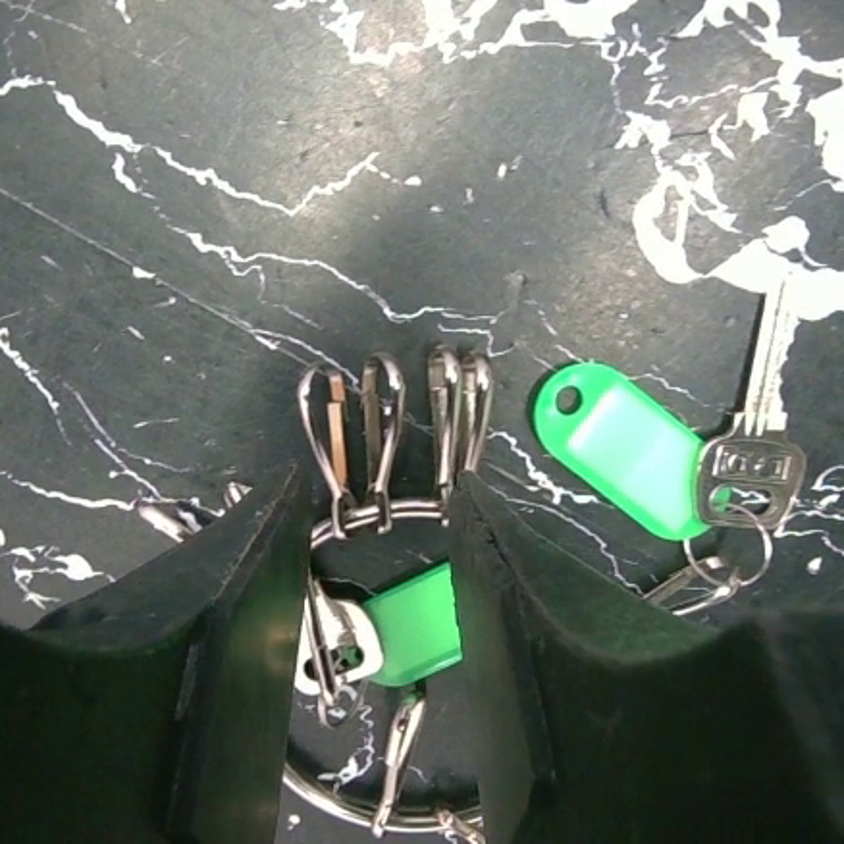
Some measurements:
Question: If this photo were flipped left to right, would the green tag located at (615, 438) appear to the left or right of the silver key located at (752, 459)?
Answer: right

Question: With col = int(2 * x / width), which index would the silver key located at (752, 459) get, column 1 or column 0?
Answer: column 1

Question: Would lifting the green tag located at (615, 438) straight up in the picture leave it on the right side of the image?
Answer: yes

